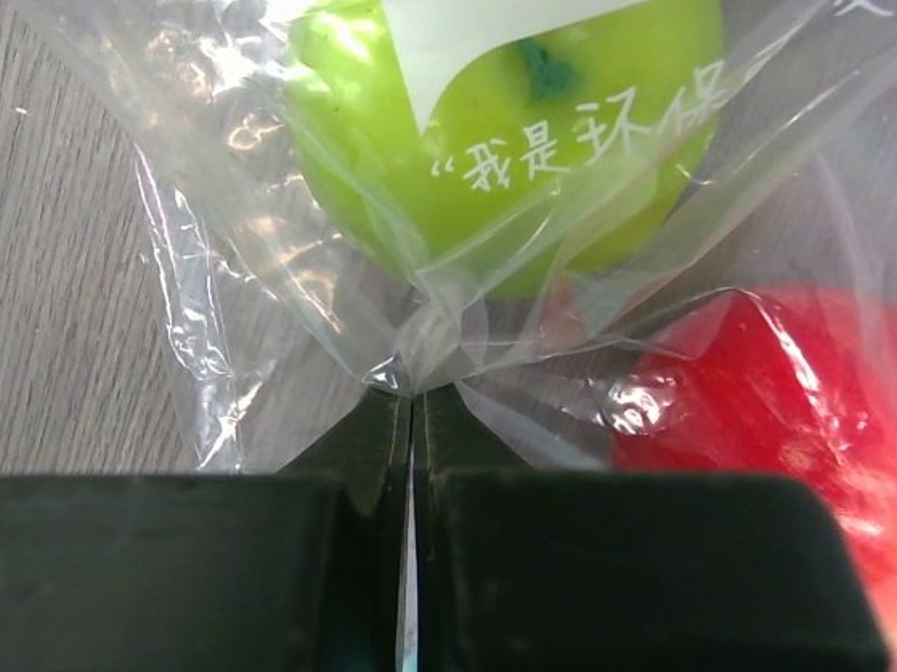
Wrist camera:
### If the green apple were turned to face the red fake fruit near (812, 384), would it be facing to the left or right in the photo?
Right

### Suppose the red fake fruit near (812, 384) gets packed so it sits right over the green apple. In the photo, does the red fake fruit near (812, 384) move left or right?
Left

